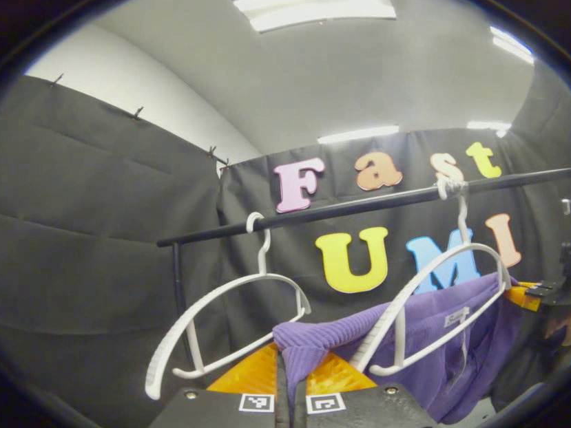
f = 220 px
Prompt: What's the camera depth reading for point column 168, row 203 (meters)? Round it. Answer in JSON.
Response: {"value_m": 0.94}

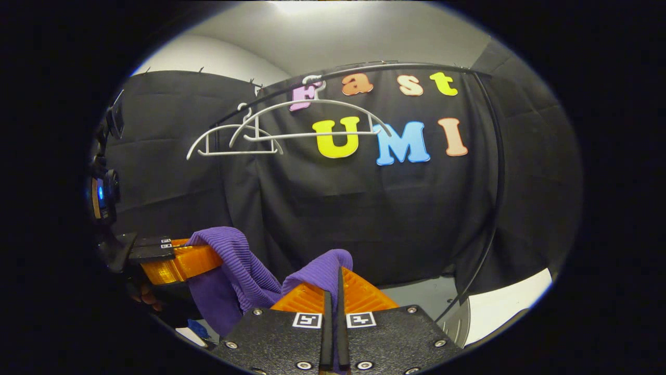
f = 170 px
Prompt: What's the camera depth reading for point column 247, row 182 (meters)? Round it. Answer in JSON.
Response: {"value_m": 1.08}

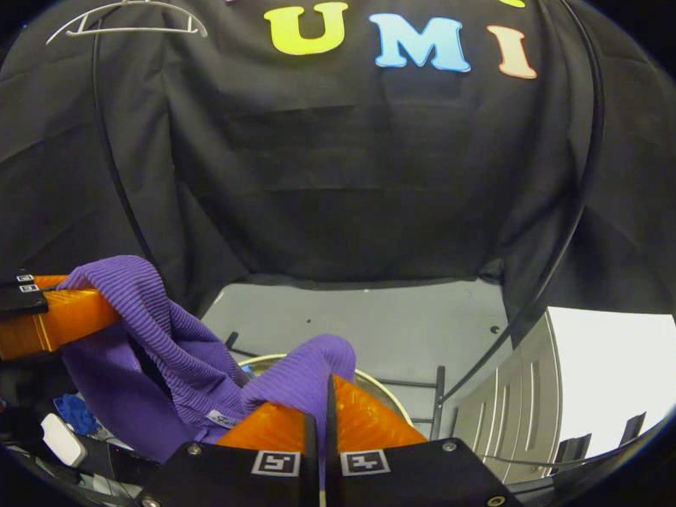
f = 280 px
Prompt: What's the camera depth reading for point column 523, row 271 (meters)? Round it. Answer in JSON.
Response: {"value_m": 1.04}

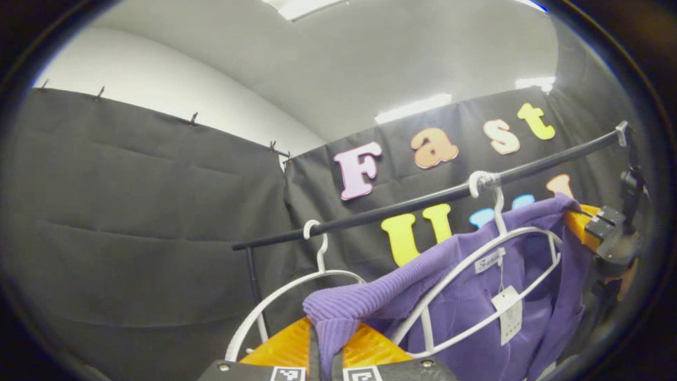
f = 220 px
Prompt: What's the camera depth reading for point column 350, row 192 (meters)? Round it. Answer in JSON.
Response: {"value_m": 1.12}

